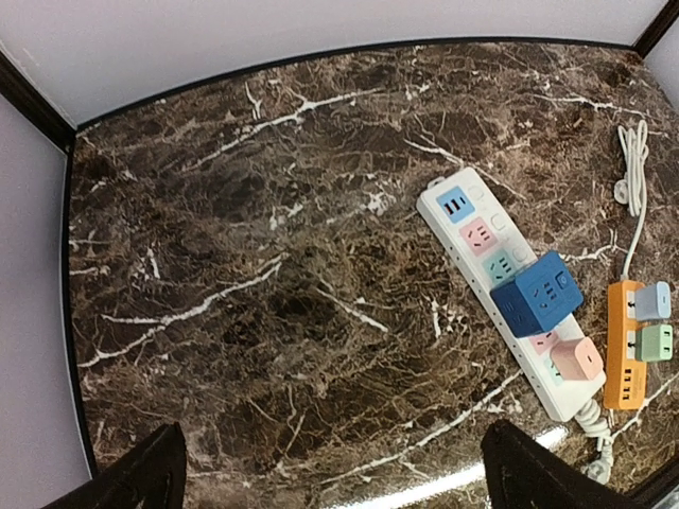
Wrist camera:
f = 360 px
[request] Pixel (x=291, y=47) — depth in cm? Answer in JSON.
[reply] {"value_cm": 47.4}
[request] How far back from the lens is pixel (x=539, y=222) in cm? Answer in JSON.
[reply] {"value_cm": 40.0}
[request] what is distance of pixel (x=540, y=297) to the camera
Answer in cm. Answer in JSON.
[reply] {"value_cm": 28.4}
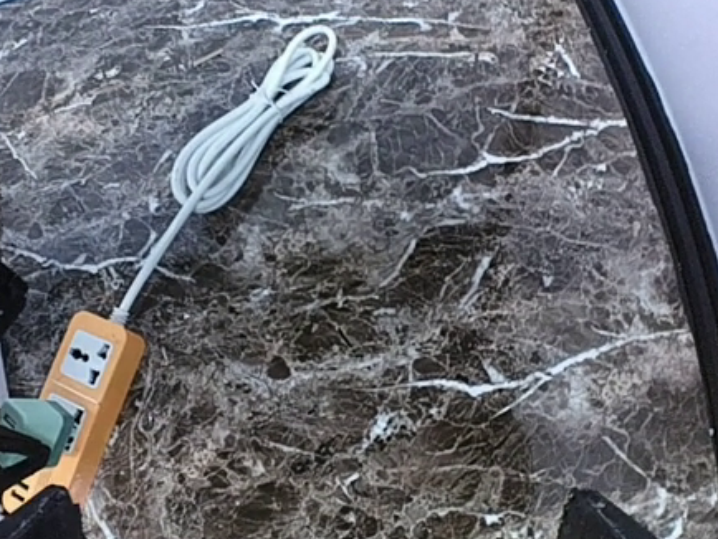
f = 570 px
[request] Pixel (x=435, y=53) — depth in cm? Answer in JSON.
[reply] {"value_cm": 45.8}
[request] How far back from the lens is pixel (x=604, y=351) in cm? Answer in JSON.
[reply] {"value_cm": 36.1}
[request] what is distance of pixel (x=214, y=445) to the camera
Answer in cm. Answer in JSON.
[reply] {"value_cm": 35.9}
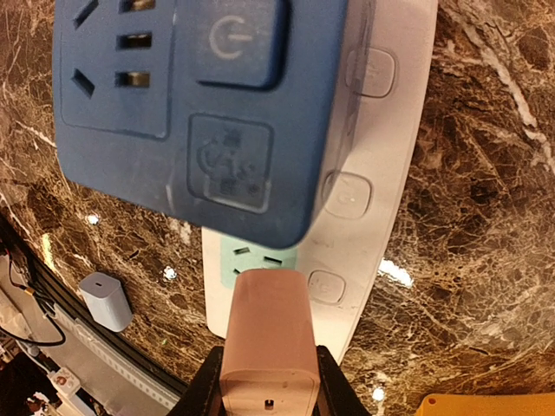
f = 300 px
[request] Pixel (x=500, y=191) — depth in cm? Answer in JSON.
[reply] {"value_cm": 10.2}
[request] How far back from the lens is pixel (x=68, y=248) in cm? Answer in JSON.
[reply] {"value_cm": 25.1}
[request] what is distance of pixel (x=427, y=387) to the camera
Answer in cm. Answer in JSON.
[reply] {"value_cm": 16.2}
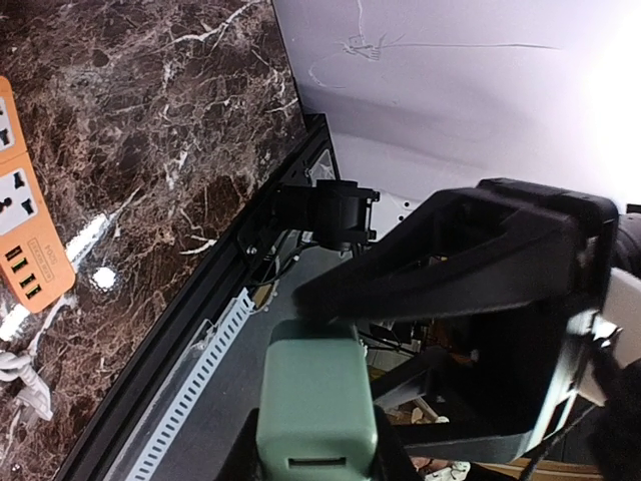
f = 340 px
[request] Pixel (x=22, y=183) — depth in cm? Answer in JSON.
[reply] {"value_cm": 16.6}
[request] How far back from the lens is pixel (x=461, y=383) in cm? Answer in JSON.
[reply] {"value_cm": 13.3}
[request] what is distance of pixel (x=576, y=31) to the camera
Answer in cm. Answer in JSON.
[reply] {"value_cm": 30.8}
